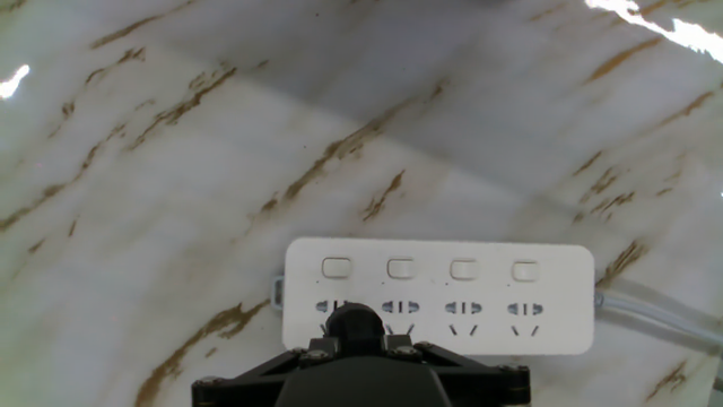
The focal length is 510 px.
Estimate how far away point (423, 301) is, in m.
0.324
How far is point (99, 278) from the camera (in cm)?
32.5
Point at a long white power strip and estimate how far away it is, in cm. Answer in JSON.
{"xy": [486, 299], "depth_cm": 33.0}
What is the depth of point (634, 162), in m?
0.378
